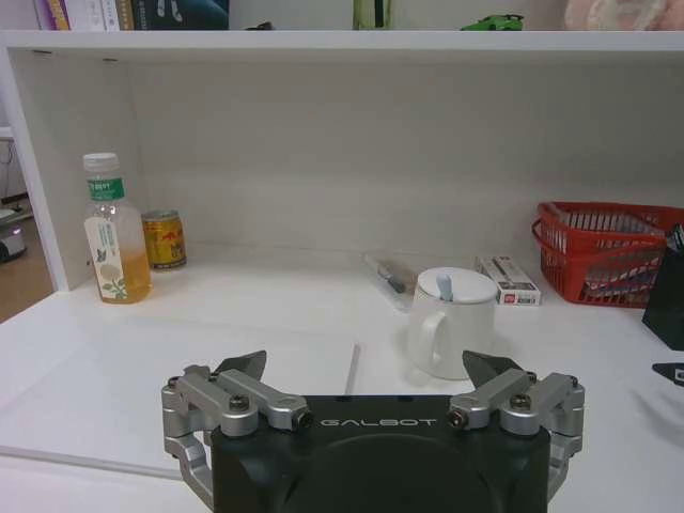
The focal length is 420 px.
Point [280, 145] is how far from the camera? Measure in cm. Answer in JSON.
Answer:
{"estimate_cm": 74.4}
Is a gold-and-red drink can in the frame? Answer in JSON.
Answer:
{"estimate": true}
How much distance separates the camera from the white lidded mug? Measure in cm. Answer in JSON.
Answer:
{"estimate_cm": 42.4}
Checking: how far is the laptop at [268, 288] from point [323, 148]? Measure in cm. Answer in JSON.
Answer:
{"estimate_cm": null}
